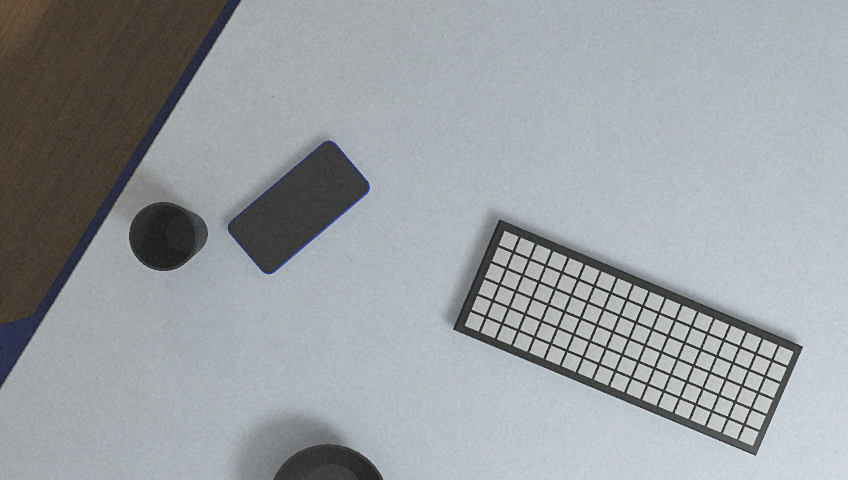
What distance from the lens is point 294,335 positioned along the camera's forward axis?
1163 millimetres

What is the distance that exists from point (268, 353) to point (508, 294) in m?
0.271

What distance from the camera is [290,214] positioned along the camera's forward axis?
115.0 centimetres

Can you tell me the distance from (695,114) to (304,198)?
435mm

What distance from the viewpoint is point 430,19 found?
3.772 ft

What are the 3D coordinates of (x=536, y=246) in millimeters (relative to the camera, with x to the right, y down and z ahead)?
(121, 7, 1142)

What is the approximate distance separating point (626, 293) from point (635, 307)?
0.018m

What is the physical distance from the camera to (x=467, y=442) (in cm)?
116.8

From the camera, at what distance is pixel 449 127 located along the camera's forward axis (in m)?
1.154

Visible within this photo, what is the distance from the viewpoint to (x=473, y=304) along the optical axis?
1.148 m

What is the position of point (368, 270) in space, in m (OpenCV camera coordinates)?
(-0.061, 0.033, 1.160)

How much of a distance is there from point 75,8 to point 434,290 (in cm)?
61.8

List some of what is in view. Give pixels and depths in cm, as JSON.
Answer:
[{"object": "phone", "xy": [298, 207], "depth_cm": 115.0}, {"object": "keyboard", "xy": [627, 337], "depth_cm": 114.9}]

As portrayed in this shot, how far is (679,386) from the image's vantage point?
1.148 m

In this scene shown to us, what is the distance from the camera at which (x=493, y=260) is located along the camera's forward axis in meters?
1.143
